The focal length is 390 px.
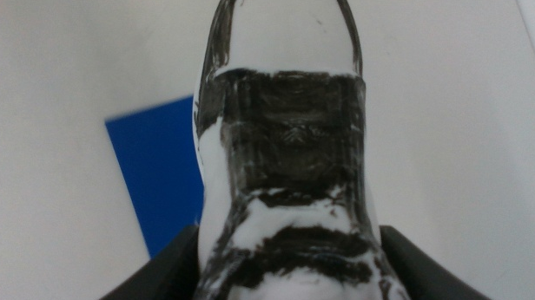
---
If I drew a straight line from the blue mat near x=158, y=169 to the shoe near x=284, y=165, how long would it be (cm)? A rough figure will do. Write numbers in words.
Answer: twenty-two centimetres
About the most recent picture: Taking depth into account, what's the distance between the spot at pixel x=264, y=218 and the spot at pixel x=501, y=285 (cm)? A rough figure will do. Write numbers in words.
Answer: thirty-six centimetres
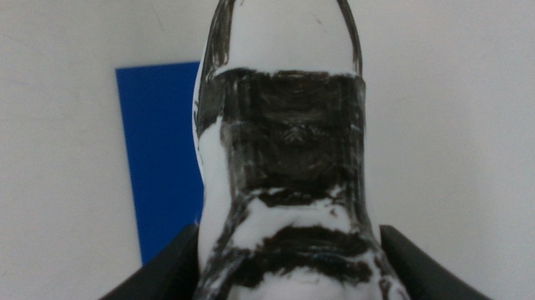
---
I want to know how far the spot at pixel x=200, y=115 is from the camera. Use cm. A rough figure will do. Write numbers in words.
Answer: thirteen centimetres
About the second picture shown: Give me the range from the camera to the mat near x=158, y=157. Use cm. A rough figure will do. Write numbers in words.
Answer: twenty-four centimetres
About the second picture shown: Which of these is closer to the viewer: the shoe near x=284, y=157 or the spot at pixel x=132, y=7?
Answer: the shoe near x=284, y=157
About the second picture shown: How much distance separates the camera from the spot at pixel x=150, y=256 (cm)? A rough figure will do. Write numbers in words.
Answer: twenty-four centimetres
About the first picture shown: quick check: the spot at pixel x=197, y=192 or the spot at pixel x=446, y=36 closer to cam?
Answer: the spot at pixel x=197, y=192
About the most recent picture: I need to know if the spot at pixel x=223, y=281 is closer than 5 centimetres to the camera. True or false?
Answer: false
